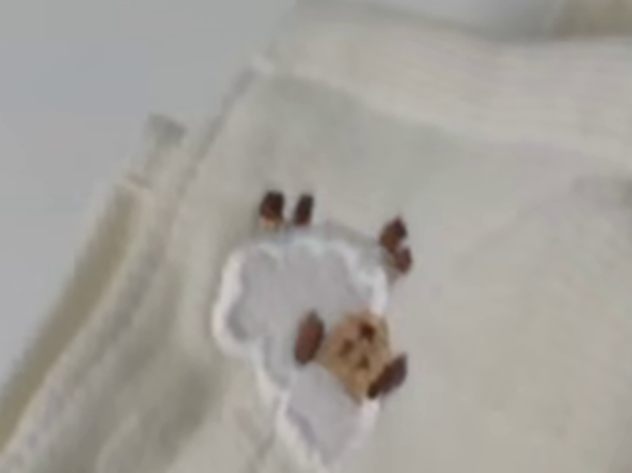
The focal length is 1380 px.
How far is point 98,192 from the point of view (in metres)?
0.227

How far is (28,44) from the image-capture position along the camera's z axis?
10.22 inches

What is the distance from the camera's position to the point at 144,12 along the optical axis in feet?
0.801

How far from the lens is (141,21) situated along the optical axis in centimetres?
24.4

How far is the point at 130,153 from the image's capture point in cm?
23.5

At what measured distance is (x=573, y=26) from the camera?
0.188m

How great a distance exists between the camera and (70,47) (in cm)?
25.3
